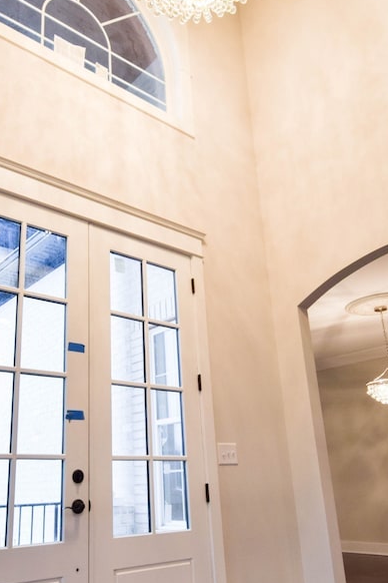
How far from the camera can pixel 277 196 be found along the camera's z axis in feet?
14.1

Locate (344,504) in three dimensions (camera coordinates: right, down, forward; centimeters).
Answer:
(234, 333, 799)

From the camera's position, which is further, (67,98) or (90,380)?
(67,98)

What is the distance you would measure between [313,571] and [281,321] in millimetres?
1757

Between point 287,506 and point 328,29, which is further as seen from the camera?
point 328,29

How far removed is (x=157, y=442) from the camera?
2970mm

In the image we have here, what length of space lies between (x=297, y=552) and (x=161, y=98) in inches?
138

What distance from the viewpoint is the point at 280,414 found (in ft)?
12.3

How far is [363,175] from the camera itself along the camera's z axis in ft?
12.3

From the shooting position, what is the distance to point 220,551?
2.97 meters

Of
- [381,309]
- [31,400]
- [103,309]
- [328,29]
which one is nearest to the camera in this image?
[31,400]

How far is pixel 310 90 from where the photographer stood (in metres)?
4.27

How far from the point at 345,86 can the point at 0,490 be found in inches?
141

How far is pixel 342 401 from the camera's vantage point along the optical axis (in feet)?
27.4

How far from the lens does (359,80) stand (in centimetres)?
394

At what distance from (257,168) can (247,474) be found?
2.52 meters

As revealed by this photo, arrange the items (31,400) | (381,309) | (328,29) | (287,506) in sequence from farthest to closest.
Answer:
(381,309), (328,29), (287,506), (31,400)

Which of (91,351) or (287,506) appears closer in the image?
(91,351)

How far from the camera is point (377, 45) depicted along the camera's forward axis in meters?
3.88

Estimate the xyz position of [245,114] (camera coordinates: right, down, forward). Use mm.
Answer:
(431, -1513, 4678)

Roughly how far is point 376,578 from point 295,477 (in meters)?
2.97

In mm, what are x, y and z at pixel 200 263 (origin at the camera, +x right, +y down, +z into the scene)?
(38, -182, 3639)

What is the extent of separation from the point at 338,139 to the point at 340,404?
17.8 feet
